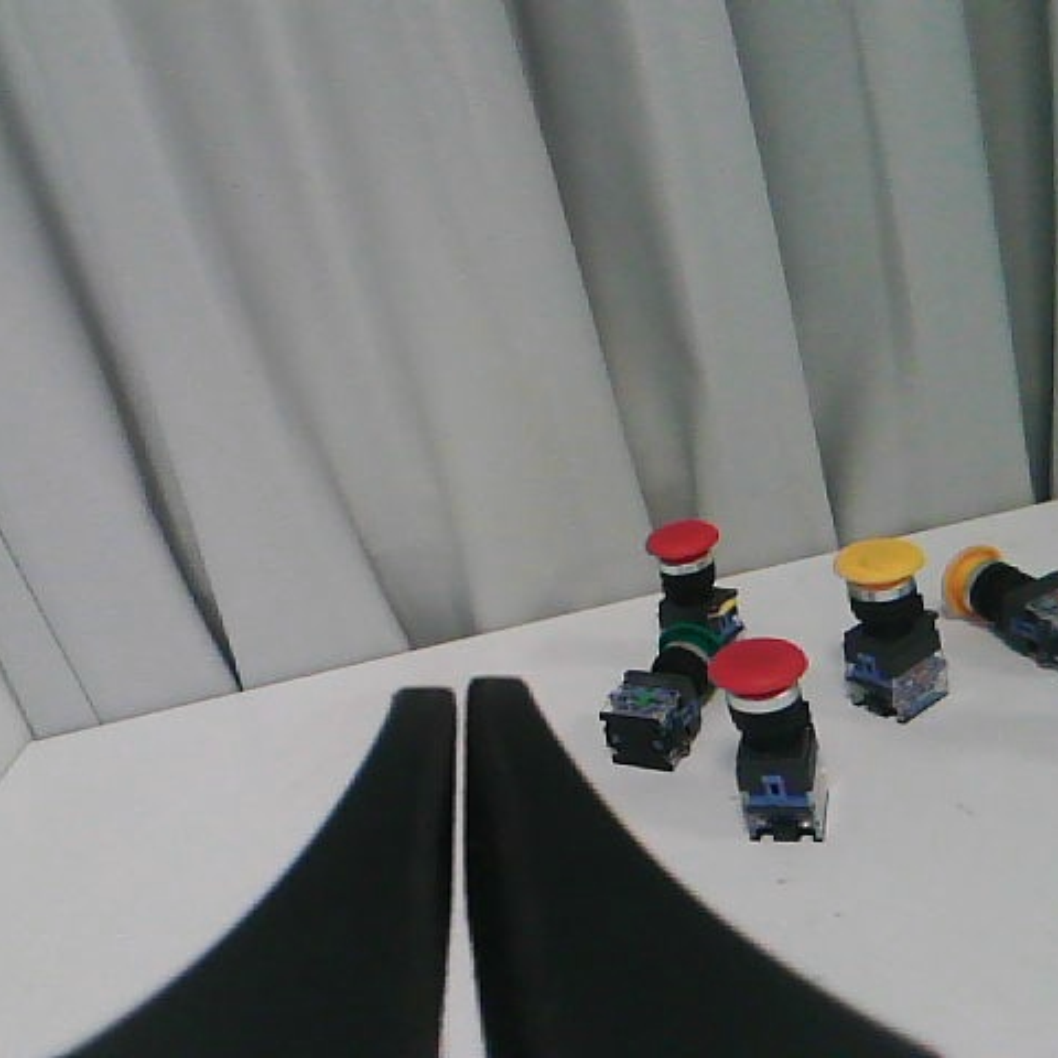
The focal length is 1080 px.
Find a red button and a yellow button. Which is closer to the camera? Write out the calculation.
Red button: pixel (748, 666), depth ≈ 43.5 cm
Yellow button: pixel (887, 560), depth ≈ 48.5 cm
Compare the depths: 43.5 < 48.5
Closer to the camera: red button
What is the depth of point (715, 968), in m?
0.07
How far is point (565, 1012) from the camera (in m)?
0.06
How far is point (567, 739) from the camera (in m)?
0.56
